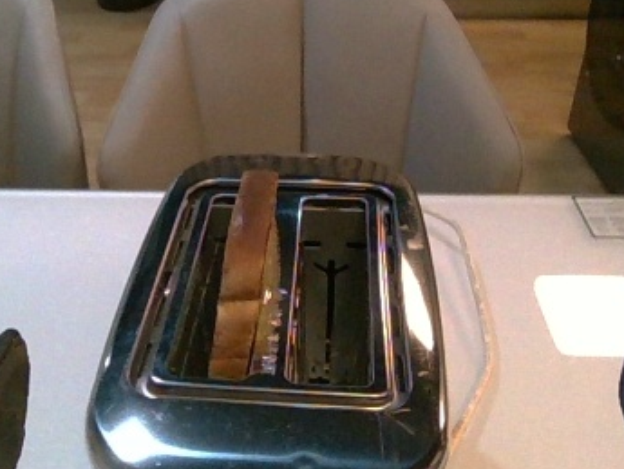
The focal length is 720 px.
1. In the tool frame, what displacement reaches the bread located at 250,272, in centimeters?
Left: 1.5 centimeters / down: 12.8 centimeters / forward: 19.7 centimeters
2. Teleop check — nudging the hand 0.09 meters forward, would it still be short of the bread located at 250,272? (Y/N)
Y
